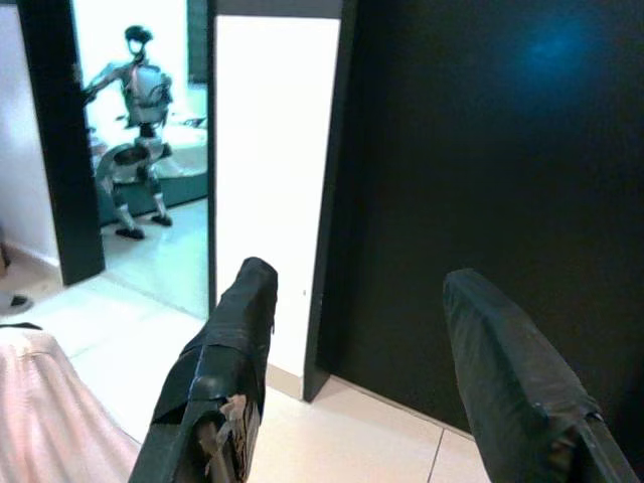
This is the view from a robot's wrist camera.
- Any idea how far pixel (514, 315) is from pixel (224, 300), in cm? Just the number.
= 5.7
- Any idea how far pixel (251, 46) is from pixel (320, 121), in cm? Just the number.
= 24.2
- Any idea how far pixel (282, 58) is from pixel (255, 29), in cm? Just the number.
= 9.5
- What is the distance between the camera and pixel (320, 121), in cm? Just the number.
= 91.8
